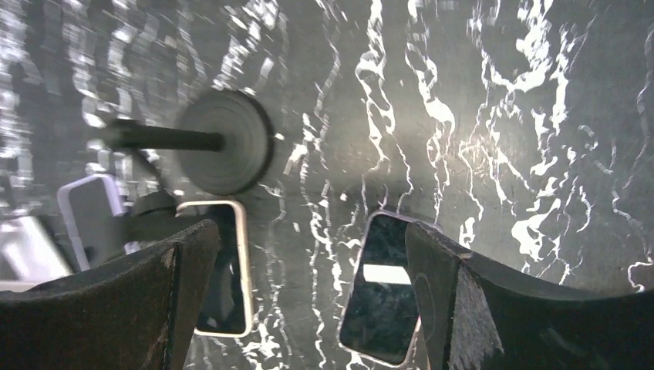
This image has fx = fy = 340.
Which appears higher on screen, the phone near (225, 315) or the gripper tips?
the gripper tips
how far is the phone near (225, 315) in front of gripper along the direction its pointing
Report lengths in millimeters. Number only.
48
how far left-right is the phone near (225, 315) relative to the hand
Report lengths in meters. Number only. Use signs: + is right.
-0.105
